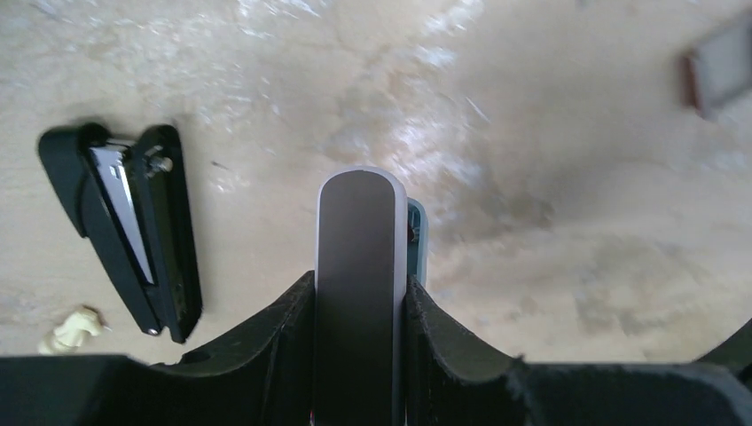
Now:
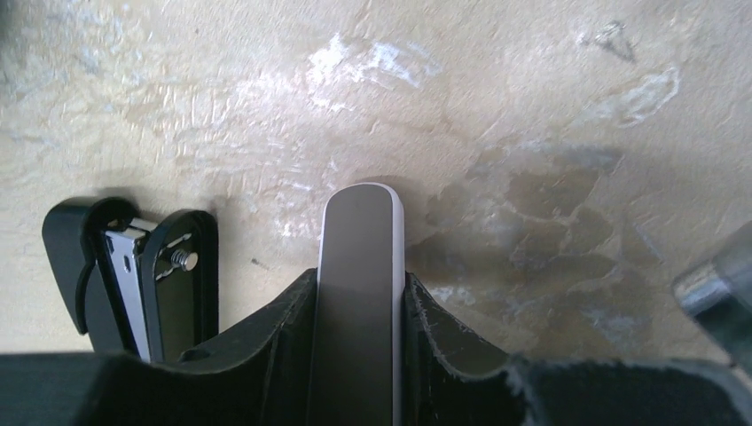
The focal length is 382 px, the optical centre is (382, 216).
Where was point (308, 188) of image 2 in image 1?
[249, 100]
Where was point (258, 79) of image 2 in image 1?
[198, 16]
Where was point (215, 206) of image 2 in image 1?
[176, 122]
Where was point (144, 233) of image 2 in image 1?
[125, 147]
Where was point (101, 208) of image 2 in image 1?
[85, 130]
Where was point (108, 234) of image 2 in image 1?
[93, 150]
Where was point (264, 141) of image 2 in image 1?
[210, 66]
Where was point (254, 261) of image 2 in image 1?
[213, 163]
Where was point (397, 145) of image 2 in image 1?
[309, 61]
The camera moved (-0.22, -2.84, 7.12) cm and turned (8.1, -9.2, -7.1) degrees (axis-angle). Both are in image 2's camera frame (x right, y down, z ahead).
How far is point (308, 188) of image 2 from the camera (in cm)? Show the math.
In image 1: (249, 100)
Lens distortion: small
Without the rotation = (249, 100) rotated by (-8.1, 9.2, 7.1) degrees = (329, 149)
Parallax in y = 149 - 188 = -39 px
Pixels from centre = 149 - 216 = -67 px
Depth = (focal length * move down - pixels from centre * move ahead) / parallax = (382 * (-2.84) - (-67) * 7.12) / (-39) = (-1084.88 - (-477.04)) / (-39) = -607.84 / (-39) = 15.6 cm
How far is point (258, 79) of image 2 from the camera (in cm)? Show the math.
In image 1: (198, 16)
Lens distortion: small
Without the rotation = (198, 16) rotated by (-8.1, 9.2, 7.1) degrees = (297, 74)
Parallax in x = 297 - 258 = 39 px
Pixels from centre = 297 - 382 = -85 px
Depth = (focal length * move right - pixels from centre * move ahead) / parallax = (382 * (-0.22) - (-85) * 7.12) / 39 = (-84.04 - (-605.2)) / 39 = 521.16 / 39 = 13.4 cm
